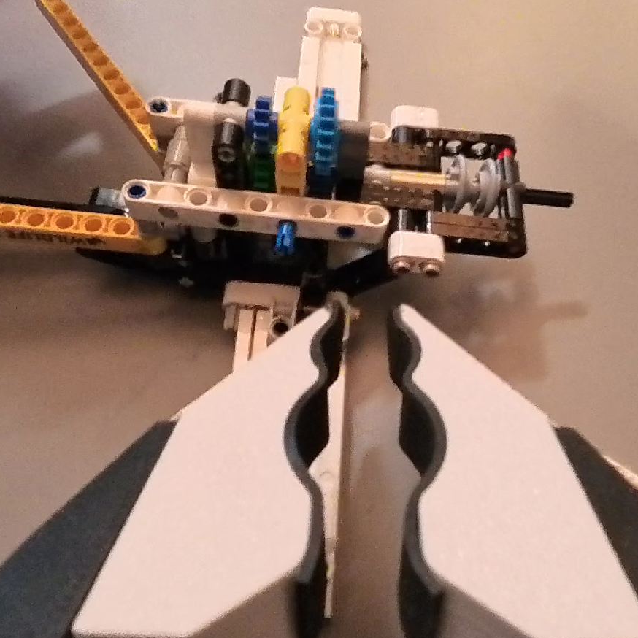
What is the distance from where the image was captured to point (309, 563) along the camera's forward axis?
0.231 feet

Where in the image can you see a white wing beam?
(335,419)

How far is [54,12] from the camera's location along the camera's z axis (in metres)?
0.23

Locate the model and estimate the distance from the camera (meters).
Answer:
[312, 177], 0.167 meters

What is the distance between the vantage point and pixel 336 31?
254 millimetres

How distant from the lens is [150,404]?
0.18m

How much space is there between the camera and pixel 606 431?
0.16m

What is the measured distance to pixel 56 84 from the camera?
266 mm

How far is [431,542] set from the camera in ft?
0.23

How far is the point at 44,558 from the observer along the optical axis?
0.241ft
